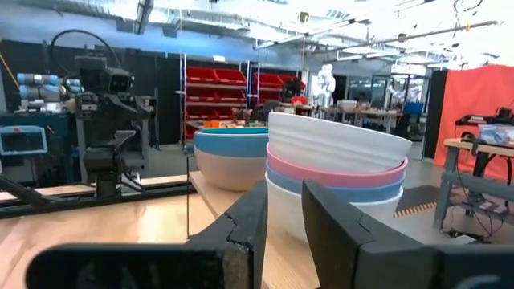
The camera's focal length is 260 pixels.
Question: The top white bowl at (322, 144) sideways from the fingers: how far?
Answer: Right: 1.7 inches

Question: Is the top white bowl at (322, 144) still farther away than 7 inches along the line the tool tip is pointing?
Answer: No

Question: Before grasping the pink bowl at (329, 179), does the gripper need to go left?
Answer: No

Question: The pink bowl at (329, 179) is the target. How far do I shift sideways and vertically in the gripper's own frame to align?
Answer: Right: 1.9 inches, then down: 1.8 inches

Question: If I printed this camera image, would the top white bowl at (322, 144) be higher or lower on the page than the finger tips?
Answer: Higher

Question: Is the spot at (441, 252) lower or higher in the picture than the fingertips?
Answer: Lower

